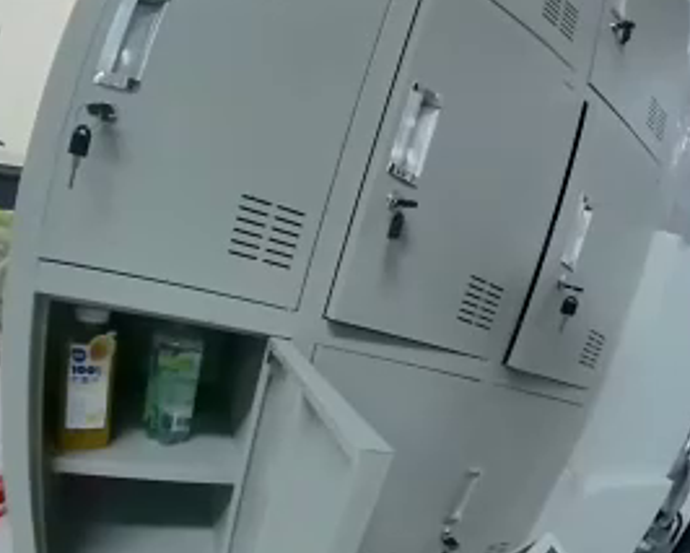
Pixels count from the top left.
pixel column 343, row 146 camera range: 0.422 m.
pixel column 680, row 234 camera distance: 0.853 m.
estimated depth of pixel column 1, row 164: 0.830 m.
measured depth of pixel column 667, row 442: 0.767 m.
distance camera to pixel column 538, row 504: 0.646 m.
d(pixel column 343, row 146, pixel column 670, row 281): 0.659 m.
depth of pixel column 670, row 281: 0.637 m.
